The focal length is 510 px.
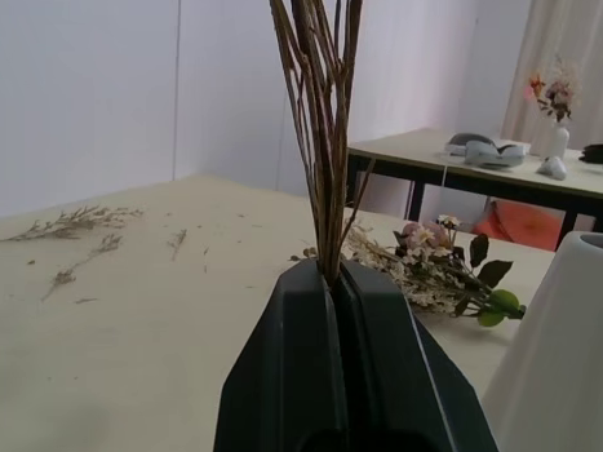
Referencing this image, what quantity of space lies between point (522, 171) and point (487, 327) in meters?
0.993

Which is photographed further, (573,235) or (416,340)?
(573,235)

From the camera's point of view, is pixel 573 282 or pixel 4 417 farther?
pixel 4 417

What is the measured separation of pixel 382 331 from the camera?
7.0 cm

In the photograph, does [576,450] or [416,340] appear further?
[576,450]

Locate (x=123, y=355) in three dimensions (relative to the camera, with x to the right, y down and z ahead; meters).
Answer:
(-0.130, 0.095, 0.367)

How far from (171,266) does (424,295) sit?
265 mm

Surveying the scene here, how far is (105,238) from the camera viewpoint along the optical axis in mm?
599

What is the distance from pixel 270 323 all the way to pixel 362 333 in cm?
1.3

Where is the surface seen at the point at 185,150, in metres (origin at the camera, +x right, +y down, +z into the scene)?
(-0.216, -0.139, 0.948)

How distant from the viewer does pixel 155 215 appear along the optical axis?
713 millimetres

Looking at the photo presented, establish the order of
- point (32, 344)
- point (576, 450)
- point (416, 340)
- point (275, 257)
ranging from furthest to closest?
point (275, 257), point (32, 344), point (576, 450), point (416, 340)

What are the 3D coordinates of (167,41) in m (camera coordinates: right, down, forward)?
(-0.219, -0.299, 0.836)

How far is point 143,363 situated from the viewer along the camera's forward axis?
0.361 metres

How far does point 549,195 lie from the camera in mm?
1204

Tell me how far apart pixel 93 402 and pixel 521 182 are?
113.8 centimetres

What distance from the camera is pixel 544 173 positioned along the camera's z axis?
1305 mm

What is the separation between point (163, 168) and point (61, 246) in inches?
14.42

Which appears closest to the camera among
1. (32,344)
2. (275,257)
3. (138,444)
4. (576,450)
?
(576,450)

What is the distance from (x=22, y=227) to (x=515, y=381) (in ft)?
1.866

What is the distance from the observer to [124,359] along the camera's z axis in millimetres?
363

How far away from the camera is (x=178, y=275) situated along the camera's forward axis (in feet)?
1.708

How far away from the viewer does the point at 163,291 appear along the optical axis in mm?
479
